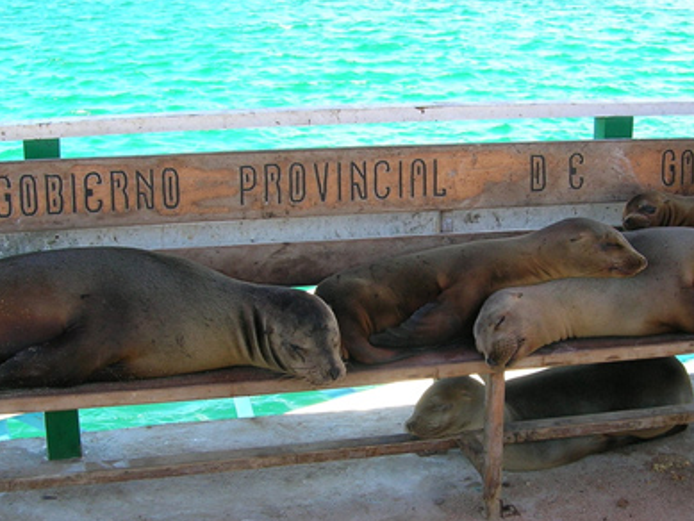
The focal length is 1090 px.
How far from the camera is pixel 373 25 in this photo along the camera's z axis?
3034 cm

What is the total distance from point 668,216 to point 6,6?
117 feet

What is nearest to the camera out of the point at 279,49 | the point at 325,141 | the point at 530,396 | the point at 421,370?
the point at 421,370

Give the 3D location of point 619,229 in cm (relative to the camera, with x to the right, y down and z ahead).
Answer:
(114, -13, 449)

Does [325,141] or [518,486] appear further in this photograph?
[325,141]

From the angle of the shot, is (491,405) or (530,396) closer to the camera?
(491,405)

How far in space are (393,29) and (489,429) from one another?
2696 centimetres

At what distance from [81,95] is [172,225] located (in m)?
20.2

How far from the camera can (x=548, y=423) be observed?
12.6 feet

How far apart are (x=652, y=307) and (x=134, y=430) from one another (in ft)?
7.14

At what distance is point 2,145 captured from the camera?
17.3 metres

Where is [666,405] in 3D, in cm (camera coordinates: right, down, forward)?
(128, 58, 428)

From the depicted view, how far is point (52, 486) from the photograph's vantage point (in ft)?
11.6

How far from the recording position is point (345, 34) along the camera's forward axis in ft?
95.5

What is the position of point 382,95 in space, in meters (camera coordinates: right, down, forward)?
(0.73, -3.37, 22.30)

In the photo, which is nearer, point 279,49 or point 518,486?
point 518,486

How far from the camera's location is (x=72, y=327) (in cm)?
357

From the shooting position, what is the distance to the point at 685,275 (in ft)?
13.2

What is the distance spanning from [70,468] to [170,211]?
3.32 ft

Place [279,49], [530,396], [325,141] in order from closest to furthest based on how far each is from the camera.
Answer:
1. [530,396]
2. [325,141]
3. [279,49]

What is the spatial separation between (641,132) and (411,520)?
1559 centimetres

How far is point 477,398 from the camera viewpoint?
13.9 feet

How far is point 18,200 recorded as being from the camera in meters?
3.93
